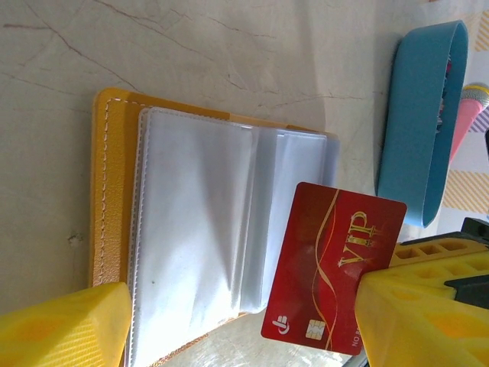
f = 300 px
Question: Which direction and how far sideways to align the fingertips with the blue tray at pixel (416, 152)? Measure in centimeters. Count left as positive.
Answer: -15.4

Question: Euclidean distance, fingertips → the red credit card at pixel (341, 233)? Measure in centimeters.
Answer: 7.1

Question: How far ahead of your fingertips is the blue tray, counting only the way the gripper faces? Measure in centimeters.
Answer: 17.7

